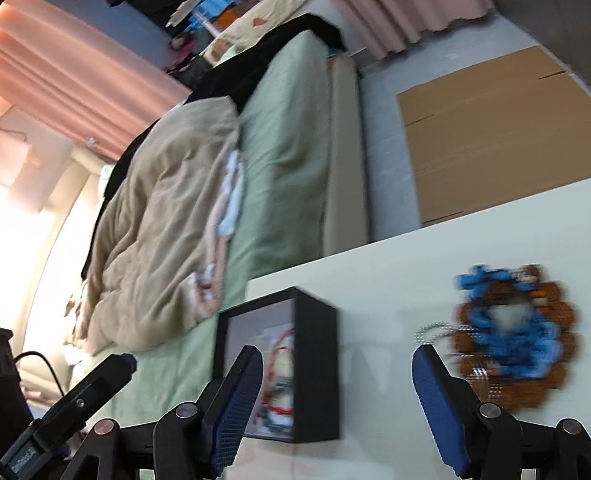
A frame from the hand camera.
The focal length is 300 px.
1. Between the box at (316,369) and pixel (236,65), which is nearer the lens?
The box at (316,369).
2. Farther one, pixel (336,89) or pixel (115,81)?
Pixel (115,81).
3. Please determine whether pixel (91,354) is closer to the camera than pixel (502,174). True or false?
False.
4. Estimate how far from the lens pixel (311,160) is.
Approximately 641 mm.
5. Determine the distance from the box at (316,369) to pixel (502,174).
Approximately 731 mm.
